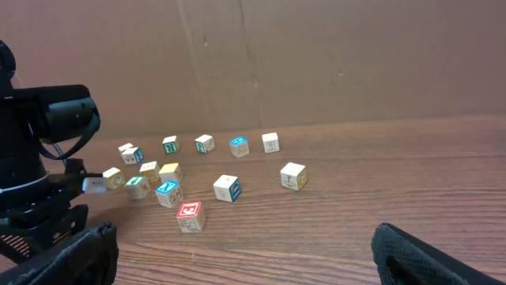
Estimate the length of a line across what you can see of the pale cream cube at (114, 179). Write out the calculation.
Real span ~ 3.8 cm
Opposite edges: (110, 170), (118, 187)
Span in pixels = sqrt((118 - 110)**2 + (187 - 170)**2) = 19 px
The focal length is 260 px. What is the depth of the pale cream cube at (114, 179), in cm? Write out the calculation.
Depth = focal length * real span / span in pixels = 260 * 3.8 / 19 = 52.0 cm
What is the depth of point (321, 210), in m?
0.353
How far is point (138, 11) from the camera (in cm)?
60.0
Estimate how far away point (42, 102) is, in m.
0.282
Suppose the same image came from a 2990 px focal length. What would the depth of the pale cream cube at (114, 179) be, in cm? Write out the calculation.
Depth = focal length * real span / span in pixels = 2990 * 3.8 / 19 = 598.0 cm
